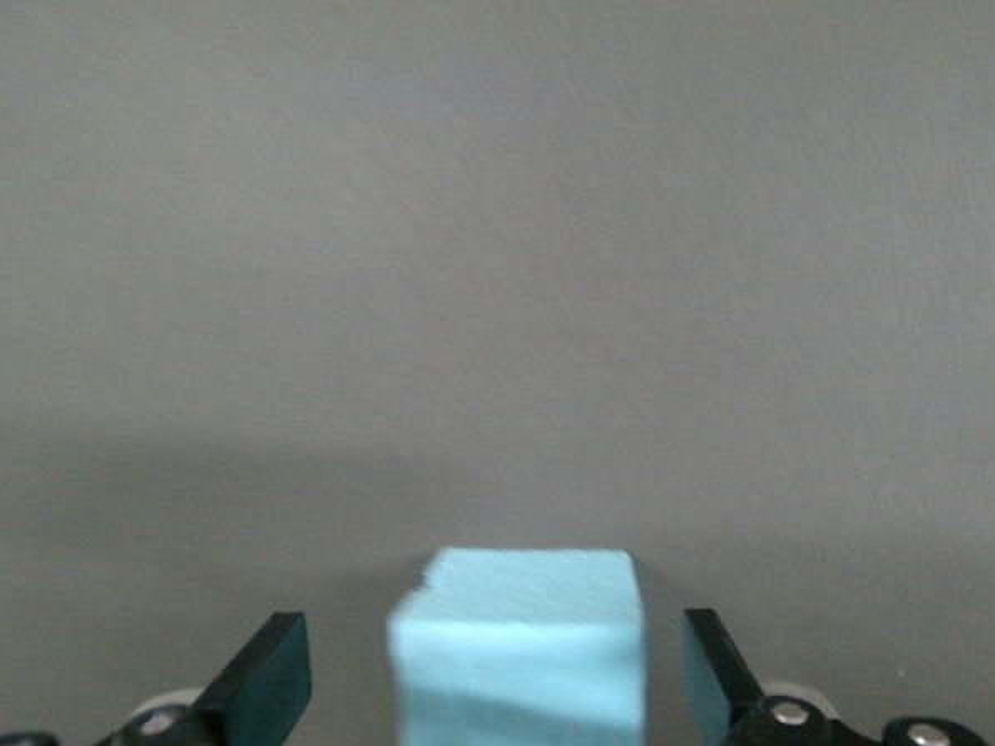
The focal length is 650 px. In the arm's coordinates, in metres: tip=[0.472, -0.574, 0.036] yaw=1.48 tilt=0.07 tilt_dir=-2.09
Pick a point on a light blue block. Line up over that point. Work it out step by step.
Light blue block: at (520, 671)
Where the gripper would land: (498, 653)
Gap right in the picture: about 0.006 m
Gap up in the picture: about -0.001 m
Picture right, in the arm's axes = (cos(yaw), sin(yaw)) = (cos(1.48), sin(1.48)) = (0.091, 0.996)
Picture up, in the arm's axes = (-sin(yaw), cos(yaw)) = (-0.996, 0.091)
Move = gap right * picture right + gap up * picture up = 0.006 * (0.091, 0.996) + (-0.001) * (-0.996, 0.091) = (0.002, 0.006) m
Goal = tip + move = (0.472, -0.574) + (0.002, 0.006) = (0.474, -0.568) m
Distance to move = sqrt(0.002^2 + 0.006^2) = 0.006 m
Lined up before the move (within 0.02 m)? 0.006 < 0.02, so yes
